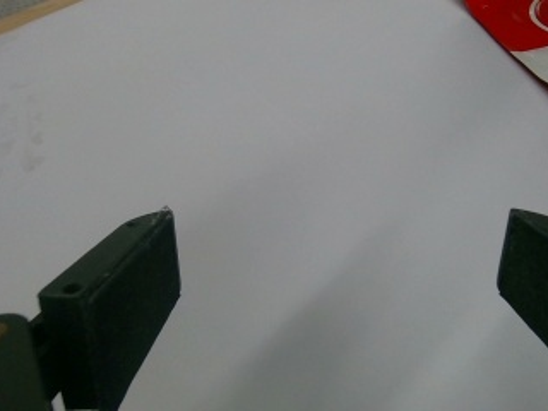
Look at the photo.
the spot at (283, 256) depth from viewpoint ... 17 cm
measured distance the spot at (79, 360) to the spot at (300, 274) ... 11 cm
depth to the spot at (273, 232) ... 18 cm
